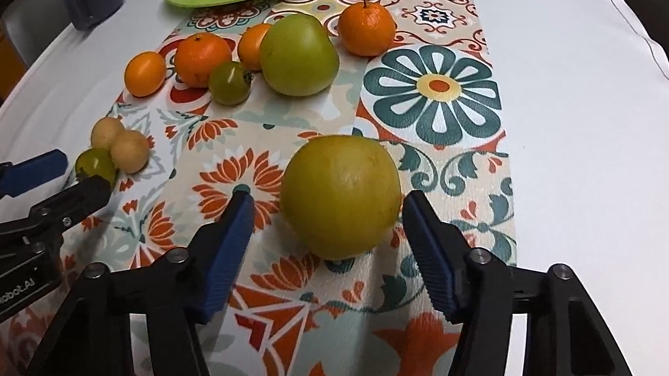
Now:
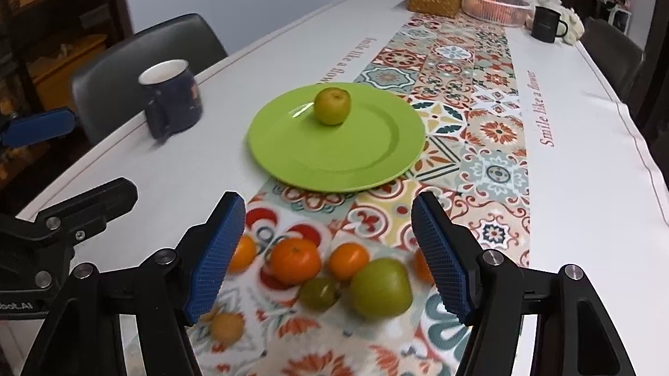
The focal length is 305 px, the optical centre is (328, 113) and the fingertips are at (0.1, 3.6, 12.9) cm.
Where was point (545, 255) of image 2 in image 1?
[503, 43]
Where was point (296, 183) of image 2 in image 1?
[207, 5]
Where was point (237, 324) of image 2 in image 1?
[143, 146]
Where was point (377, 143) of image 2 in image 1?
out of view
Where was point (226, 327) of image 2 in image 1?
[129, 147]
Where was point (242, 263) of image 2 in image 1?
[152, 86]
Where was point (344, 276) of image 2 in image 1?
[255, 59]
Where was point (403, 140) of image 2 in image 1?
out of view
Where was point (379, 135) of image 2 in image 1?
out of view
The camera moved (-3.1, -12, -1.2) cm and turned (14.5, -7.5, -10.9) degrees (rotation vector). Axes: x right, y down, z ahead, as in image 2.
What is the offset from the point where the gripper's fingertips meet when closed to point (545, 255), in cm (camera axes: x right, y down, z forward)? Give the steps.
Match in image 1: (503, 43)
Lens distortion: too large to triangulate
Depth by eye ≈ 21.9 cm
Right of the camera ≈ 21.3 cm
Down from the camera ≈ 14.0 cm
Offset = (right, down, depth) − fingertips = (21.3, 14.0, 21.9) − (0.1, 3.6, 12.9) = (21.2, 10.4, 9.0) cm
Between the fingers? no
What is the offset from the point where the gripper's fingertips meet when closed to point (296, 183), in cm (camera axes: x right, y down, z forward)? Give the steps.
Match in image 1: (207, 5)
Lens distortion: too large to triangulate
Depth by eye ≈ 29.8 cm
Right of the camera ≈ -3.2 cm
Down from the camera ≈ 7.0 cm
Offset = (right, down, depth) − fingertips = (-3.2, 7.0, 29.8) − (0.1, 3.6, 12.9) = (-3.3, 3.4, 16.9) cm
Between the fingers? no
